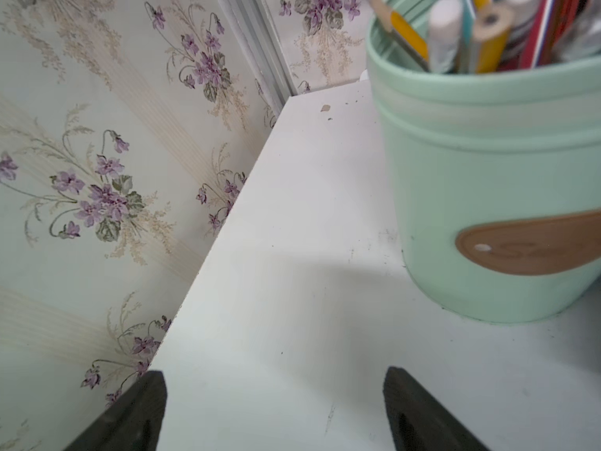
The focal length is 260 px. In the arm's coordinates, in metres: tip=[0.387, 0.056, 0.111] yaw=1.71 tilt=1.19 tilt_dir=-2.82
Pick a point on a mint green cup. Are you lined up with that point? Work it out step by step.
Mint green cup: pixel (509, 145)
Where the gripper would land if it went straight down: (343, 415)
Error right in the image ≈ 0.085 m
Error up in the image ≈ 0.043 m
Image right, in the arm's axes = (cos(yaw), sin(yaw)) = (cos(1.71), sin(1.71)) = (-0.139, 0.990)
Image up, in the arm's axes = (-sin(yaw), cos(yaw)) = (-0.990, -0.139)
Move = error right × image right + error up × image up = 0.085 × (-0.139, 0.990) + 0.043 × (-0.990, -0.139) = (-0.054, 0.078) m
Goal = tip + move = (0.387, 0.056) + (-0.054, 0.078) = (0.333, 0.134) m
Distance to move = √((-0.054)² + 0.078²) = 0.095 m
Lined up (within 0.02 m)? 0.095 ≥ 0.02, so no
